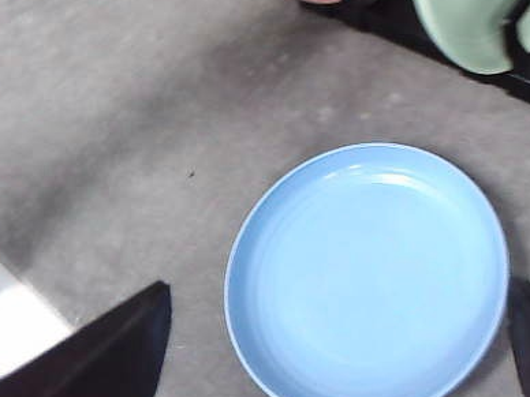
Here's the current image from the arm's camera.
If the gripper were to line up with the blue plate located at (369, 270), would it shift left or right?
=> I'm going with right.
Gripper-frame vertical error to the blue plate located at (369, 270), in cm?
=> The up/down move of the end effector in its own frame that lines it up with the blue plate located at (369, 270) is 16.5 centimetres down.
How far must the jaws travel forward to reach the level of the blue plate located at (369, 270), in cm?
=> The blue plate located at (369, 270) is 27.3 centimetres ahead.
